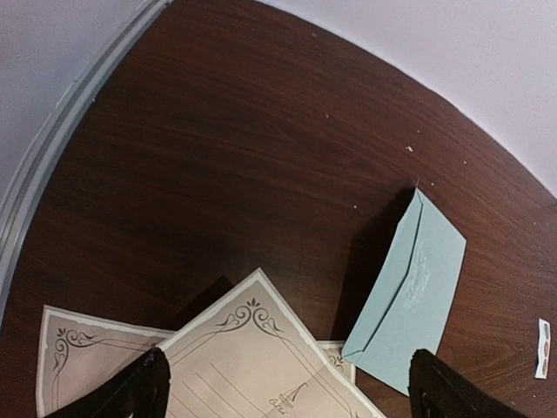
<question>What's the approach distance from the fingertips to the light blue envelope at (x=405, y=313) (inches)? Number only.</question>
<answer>5.7</answer>
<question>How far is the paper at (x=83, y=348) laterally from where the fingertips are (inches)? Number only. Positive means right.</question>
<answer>-5.7</answer>
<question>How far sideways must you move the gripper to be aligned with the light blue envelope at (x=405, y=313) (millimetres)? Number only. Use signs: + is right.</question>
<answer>117</answer>
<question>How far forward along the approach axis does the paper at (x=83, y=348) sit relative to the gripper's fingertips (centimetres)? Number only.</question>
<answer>4.3</answer>
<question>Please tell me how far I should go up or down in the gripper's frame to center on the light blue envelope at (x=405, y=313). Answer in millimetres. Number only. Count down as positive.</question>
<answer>111</answer>
